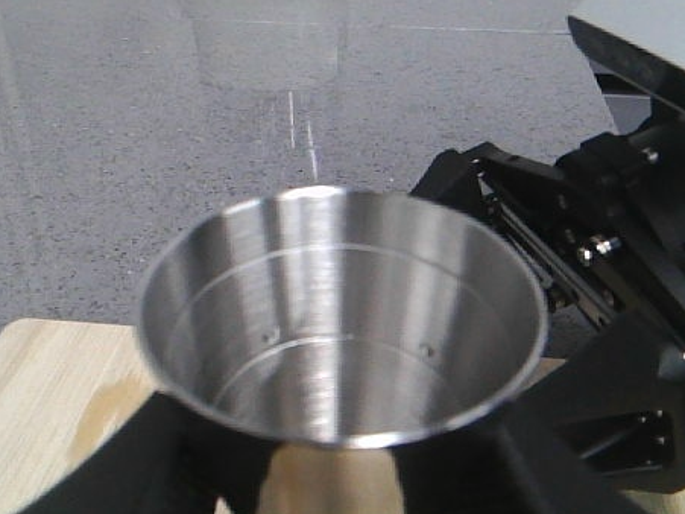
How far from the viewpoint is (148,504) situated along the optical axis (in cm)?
7.4

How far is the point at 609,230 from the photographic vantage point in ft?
0.764

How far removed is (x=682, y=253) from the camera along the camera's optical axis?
0.226 m

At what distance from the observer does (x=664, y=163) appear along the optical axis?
235 millimetres

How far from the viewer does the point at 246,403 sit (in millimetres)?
111

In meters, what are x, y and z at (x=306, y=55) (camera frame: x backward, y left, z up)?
(-0.645, 0.032, 0.177)

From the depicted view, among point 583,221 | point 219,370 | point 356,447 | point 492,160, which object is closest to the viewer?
point 356,447

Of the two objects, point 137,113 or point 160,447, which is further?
point 137,113

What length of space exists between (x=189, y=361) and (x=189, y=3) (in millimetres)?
733

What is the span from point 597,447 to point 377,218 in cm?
14.3

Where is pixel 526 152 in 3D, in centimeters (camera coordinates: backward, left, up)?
(-49.8, -12.3, 7.0)

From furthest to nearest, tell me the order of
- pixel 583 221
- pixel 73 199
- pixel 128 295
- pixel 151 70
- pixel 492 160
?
1. pixel 151 70
2. pixel 73 199
3. pixel 128 295
4. pixel 492 160
5. pixel 583 221

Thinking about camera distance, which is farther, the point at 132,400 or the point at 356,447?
the point at 132,400

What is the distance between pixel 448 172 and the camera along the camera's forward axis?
28.1 centimetres

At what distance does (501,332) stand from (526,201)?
18.9 cm

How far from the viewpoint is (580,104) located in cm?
56.7

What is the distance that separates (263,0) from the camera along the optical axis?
77.5cm

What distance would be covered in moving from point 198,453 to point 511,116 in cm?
49.5

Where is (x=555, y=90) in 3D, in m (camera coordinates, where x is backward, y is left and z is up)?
(-0.588, -0.169, 0.132)

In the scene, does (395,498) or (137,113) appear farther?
(137,113)

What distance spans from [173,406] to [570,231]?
19.6 centimetres

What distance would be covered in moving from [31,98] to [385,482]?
56.1cm

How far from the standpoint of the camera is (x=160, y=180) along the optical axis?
1.526 ft
